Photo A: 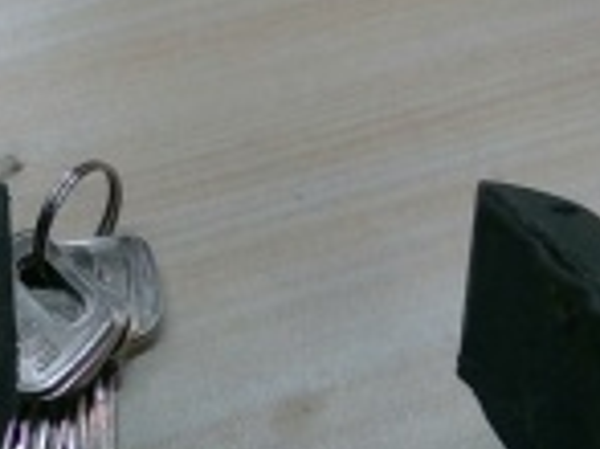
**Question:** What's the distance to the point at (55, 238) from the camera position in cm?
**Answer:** 14.4 centimetres.

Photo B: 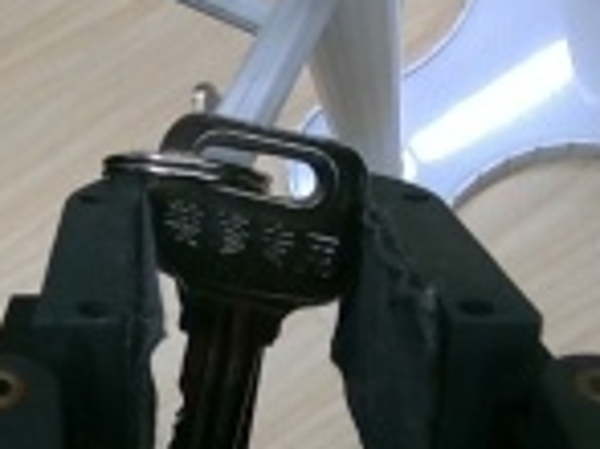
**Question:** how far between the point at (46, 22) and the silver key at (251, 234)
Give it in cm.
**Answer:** 27.0 centimetres.

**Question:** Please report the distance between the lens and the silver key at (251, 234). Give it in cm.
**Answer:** 10.5 centimetres.

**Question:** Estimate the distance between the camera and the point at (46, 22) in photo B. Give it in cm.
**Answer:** 34.3 centimetres.

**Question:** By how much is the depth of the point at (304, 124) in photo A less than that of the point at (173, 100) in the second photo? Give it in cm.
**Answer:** 16.5 centimetres.

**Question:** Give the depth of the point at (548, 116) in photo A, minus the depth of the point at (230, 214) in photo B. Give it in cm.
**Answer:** 7.2 centimetres.

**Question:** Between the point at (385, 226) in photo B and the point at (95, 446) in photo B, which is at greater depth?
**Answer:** The point at (385, 226) in photo B.

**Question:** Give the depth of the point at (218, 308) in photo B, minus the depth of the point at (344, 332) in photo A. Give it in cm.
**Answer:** -3.4 centimetres.

